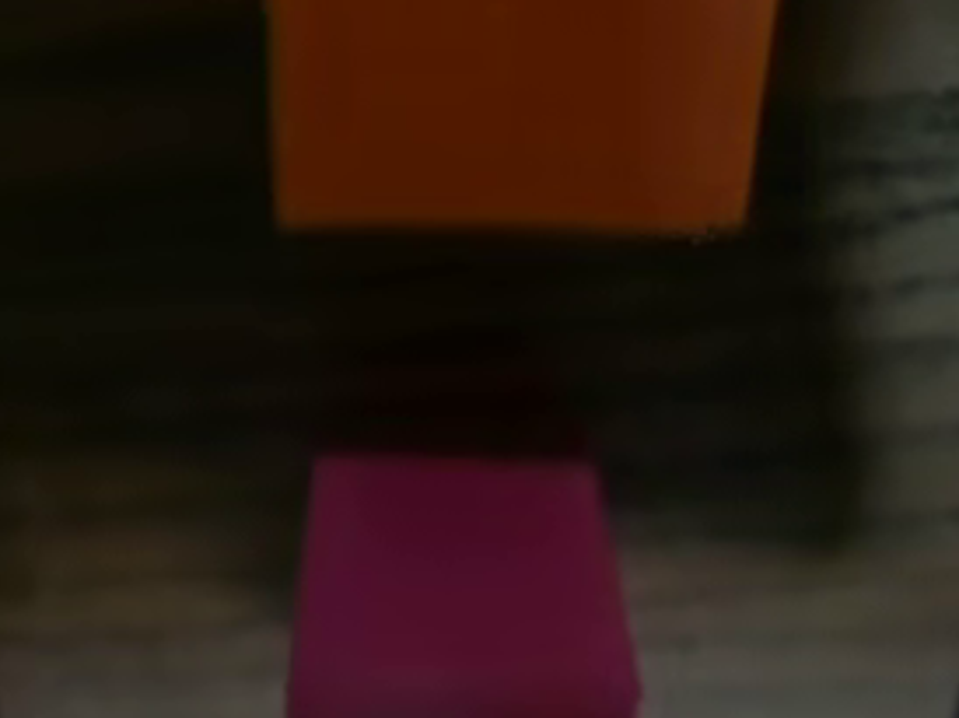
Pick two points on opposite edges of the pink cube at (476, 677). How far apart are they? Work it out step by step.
Actual size ≈ 2.5 cm
Opposite edges: (292, 677), (638, 677)
Size in the image = 638 − 292 = 346 px
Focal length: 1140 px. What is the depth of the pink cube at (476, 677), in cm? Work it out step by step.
Depth = focal length × actual size ÷ size in the image = 1140 × 2.5 ÷ 346 = 8.2 cm
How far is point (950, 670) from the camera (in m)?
0.12
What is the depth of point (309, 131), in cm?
6.2
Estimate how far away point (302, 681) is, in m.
0.08
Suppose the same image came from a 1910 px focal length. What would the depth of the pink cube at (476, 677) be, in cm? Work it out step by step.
Depth = focal length × actual size ÷ size in the image = 1910 × 2.5 ÷ 346 = 13.8 cm
